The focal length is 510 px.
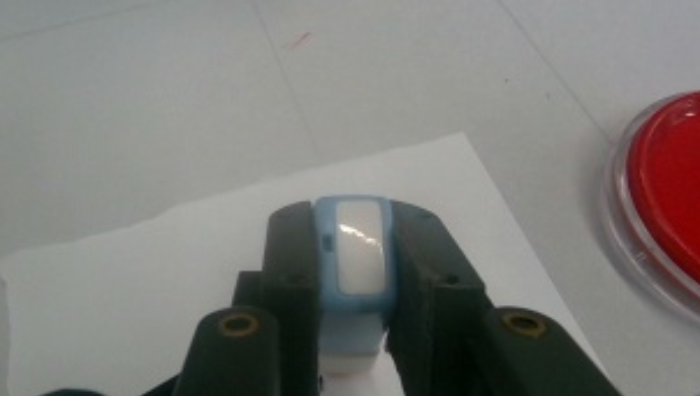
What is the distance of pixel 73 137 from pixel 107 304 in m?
0.064

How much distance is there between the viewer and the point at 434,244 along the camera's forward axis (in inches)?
3.40

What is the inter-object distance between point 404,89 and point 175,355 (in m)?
0.116

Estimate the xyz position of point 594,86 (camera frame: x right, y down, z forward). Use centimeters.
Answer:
(8.5, -3.9, 18.6)

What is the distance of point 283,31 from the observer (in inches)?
7.60

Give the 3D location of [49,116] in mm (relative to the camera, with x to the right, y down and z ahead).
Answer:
(-105, -28, 167)

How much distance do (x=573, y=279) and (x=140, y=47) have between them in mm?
168

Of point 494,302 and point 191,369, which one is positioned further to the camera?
point 494,302

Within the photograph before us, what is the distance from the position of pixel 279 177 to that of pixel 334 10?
8.0cm

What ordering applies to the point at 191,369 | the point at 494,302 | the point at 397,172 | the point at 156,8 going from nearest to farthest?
the point at 191,369 < the point at 494,302 < the point at 397,172 < the point at 156,8

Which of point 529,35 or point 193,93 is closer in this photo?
point 193,93

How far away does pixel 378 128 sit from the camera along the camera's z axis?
0.171 m

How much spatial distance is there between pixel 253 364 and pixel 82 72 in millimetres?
160

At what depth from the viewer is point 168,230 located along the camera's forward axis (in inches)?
5.76

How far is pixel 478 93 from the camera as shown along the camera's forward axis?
0.182 metres

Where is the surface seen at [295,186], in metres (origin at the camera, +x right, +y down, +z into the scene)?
(-0.017, -0.004, 0.157)

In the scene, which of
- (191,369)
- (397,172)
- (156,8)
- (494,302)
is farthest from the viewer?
(156,8)

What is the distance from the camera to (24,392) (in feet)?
0.395

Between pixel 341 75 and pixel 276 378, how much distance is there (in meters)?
0.140

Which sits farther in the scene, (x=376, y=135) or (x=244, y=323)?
(x=376, y=135)

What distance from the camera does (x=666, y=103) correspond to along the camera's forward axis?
16.4 centimetres

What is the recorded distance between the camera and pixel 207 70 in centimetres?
18.1

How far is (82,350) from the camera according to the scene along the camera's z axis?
12.6cm
